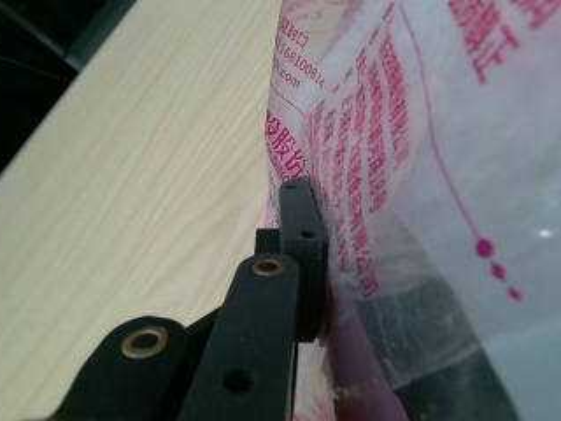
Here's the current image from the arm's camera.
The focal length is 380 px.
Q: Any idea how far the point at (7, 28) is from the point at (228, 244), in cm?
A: 163.9 cm
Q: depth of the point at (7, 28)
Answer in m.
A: 1.360 m
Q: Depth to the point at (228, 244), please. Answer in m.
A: 0.189 m
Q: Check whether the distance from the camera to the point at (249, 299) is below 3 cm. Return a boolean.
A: false
